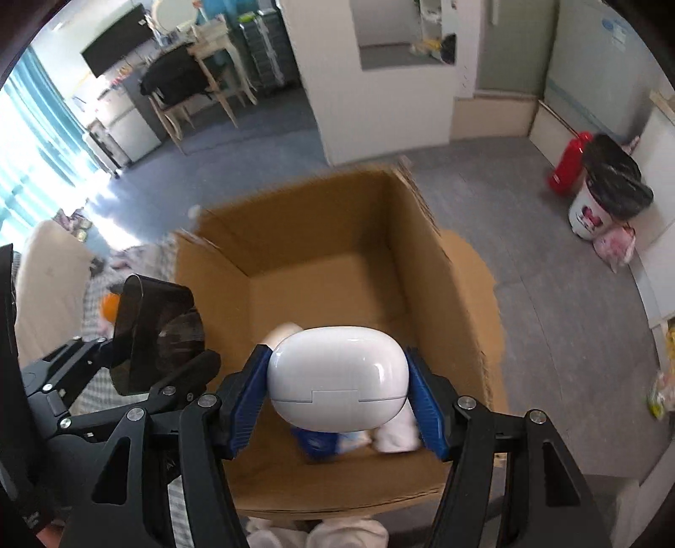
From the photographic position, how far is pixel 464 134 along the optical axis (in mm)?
1094

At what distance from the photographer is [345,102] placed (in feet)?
2.770

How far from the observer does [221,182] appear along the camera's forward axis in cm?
125.2

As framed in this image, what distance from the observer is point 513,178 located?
968 mm

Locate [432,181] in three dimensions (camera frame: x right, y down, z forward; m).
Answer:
(0.407, -0.440, 1.017)

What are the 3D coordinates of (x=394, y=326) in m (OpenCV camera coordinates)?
(0.071, 0.056, 0.321)

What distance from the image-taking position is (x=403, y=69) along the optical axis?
2.380 feet

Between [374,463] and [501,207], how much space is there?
3.534 feet

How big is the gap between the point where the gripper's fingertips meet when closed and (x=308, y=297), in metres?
0.231

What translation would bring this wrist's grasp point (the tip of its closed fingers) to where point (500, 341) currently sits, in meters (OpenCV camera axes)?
(0.122, 0.009, 0.038)

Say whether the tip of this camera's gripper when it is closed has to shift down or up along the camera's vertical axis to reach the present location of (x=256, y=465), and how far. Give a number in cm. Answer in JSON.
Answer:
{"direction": "down", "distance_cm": 18.1}

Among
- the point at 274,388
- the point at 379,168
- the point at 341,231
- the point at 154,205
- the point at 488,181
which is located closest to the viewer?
the point at 274,388

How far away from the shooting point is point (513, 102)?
0.885 m

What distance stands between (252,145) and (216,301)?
141.9 cm

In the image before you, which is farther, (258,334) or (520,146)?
(520,146)

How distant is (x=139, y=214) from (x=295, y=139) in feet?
3.825

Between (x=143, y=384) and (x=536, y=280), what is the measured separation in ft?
3.554

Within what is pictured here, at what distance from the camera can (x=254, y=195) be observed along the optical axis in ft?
0.823

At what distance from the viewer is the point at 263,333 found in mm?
343

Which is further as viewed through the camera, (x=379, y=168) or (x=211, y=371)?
(x=379, y=168)

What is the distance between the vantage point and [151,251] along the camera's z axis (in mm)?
377

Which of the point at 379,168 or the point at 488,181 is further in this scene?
the point at 488,181

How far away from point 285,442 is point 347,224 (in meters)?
0.285

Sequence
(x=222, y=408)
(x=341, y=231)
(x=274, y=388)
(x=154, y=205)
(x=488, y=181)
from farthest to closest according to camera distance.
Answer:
(x=154, y=205) > (x=488, y=181) > (x=341, y=231) > (x=274, y=388) > (x=222, y=408)

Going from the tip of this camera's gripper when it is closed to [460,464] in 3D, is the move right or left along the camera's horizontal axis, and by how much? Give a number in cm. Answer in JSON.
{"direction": "right", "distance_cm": 2.9}

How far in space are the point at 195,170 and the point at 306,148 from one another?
76.6 centimetres

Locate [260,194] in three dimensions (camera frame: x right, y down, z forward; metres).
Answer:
(-0.081, -0.091, 0.250)
